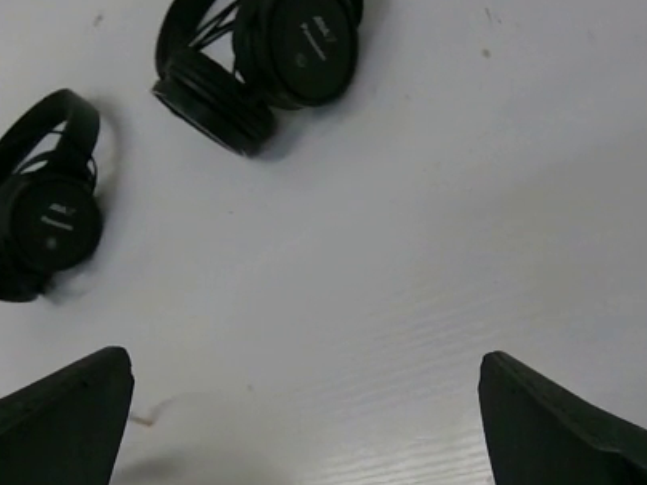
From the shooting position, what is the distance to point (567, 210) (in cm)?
27.7

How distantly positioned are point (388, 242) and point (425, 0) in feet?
0.46

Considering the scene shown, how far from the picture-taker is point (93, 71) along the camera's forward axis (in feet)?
1.72

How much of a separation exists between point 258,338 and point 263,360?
13mm

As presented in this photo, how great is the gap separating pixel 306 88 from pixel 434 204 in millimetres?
93

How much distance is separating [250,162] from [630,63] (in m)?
0.21

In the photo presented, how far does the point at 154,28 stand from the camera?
492 millimetres

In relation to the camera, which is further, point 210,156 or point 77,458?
point 210,156

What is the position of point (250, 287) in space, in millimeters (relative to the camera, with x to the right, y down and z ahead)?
(-42, 26, 363)

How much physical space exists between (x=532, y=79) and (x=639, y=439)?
0.25 m

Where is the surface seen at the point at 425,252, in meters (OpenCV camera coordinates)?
(0.050, 0.005, 0.309)

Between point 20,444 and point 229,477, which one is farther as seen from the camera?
point 229,477

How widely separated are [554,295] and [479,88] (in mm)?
114

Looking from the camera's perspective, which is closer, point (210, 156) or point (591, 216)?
point (591, 216)

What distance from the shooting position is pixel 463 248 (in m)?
0.30

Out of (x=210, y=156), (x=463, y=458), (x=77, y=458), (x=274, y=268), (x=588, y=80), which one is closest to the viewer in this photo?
(x=77, y=458)

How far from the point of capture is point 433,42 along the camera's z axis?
344 millimetres

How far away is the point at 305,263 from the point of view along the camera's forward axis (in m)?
0.35

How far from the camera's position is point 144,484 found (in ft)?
1.19

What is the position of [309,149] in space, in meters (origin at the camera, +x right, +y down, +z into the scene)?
(-0.008, -0.053, 0.369)

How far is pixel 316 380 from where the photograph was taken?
1.053 feet

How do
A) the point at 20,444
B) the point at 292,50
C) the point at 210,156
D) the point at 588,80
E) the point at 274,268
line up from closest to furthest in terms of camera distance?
the point at 20,444 < the point at 588,80 < the point at 292,50 < the point at 274,268 < the point at 210,156

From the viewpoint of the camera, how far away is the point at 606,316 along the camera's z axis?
0.26 metres
